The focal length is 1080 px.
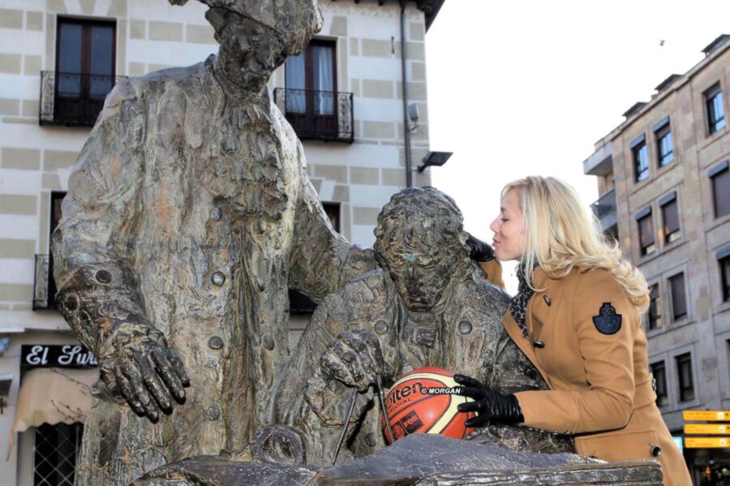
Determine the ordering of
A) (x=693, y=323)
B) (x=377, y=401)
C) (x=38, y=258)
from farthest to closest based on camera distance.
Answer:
1. (x=693, y=323)
2. (x=38, y=258)
3. (x=377, y=401)

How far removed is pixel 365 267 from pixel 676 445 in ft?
3.58

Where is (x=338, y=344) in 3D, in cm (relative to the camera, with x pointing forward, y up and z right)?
(279, -26, -7)

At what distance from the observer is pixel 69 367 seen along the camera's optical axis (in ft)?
55.9

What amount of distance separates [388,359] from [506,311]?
0.39 metres

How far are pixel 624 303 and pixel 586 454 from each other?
433 millimetres

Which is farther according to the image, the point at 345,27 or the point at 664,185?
the point at 664,185

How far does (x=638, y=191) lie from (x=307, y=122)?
21.3 meters

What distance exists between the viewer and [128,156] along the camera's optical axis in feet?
9.96

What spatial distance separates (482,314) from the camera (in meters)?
3.06

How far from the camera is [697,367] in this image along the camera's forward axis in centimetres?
3344

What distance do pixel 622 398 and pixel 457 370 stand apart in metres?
0.45

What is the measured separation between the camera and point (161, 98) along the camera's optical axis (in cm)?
312

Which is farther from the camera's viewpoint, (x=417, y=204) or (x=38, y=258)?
(x=38, y=258)

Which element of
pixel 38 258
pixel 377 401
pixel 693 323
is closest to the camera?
pixel 377 401

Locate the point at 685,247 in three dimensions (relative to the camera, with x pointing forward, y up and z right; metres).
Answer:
(34.09, -0.15, 10.09)

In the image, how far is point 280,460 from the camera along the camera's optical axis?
8.68 ft

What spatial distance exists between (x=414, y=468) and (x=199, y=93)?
5.12ft

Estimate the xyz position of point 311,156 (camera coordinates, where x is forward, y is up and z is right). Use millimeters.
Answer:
(19266, 1542, -958)

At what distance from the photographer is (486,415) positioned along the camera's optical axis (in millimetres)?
2701

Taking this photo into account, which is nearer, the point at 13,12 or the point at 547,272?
the point at 547,272

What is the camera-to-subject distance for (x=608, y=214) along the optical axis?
4097 centimetres

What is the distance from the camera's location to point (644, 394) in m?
3.20
